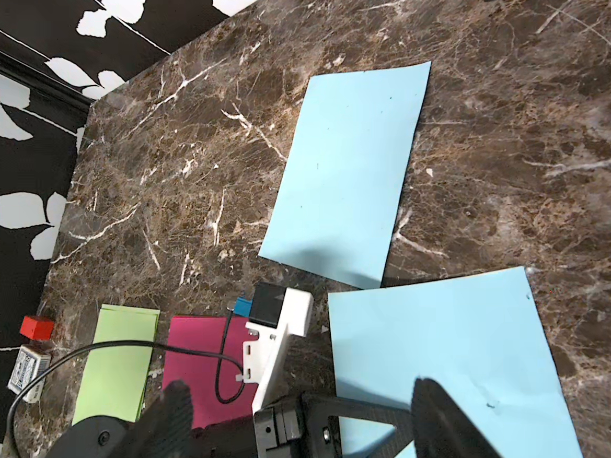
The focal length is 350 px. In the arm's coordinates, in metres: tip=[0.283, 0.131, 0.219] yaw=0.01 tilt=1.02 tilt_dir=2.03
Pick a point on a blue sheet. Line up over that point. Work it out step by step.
Blue sheet: pixel (345, 169)
Where the gripper would land: (466, 374)
Offset right in the picture: about -0.085 m
Offset up in the picture: about 0.175 m
Picture right, in the arm's axes = (cos(yaw), sin(yaw)) = (cos(0.01), sin(0.01)) = (1.000, 0.010)
Picture up, in the arm's axes = (-sin(yaw), cos(yaw)) = (-0.010, 1.000)
Move = offset right * picture right + offset up * picture up = -0.085 * (1.000, 0.010) + 0.175 * (-0.010, 1.000) = (-0.087, 0.174) m
Goal = tip + move = (0.283, 0.131) + (-0.087, 0.174) = (0.196, 0.305) m
Distance to move = sqrt((-0.087)^2 + 0.174^2) = 0.195 m
Lined up to begin with (within 0.02 m)? 0.195 >= 0.02, so no
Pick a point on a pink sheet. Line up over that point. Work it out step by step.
Pink sheet: pixel (195, 332)
Where the gripper would land: (466, 374)
Offset right in the picture: about -0.287 m
Offset up in the picture: about 0.032 m
Picture right, in the arm's axes = (cos(yaw), sin(yaw)) = (cos(0.01), sin(0.01)) = (1.000, 0.010)
Picture up, in the arm's axes = (-sin(yaw), cos(yaw)) = (-0.010, 1.000)
Move = offset right * picture right + offset up * picture up = -0.287 * (1.000, 0.010) + 0.032 * (-0.010, 1.000) = (-0.287, 0.029) m
Goal = tip + move = (0.283, 0.131) + (-0.287, 0.029) = (-0.004, 0.160) m
Distance to move = sqrt((-0.287)^2 + 0.029^2) = 0.288 m
Lined up to begin with (within 0.02 m)? 0.288 >= 0.02, so no
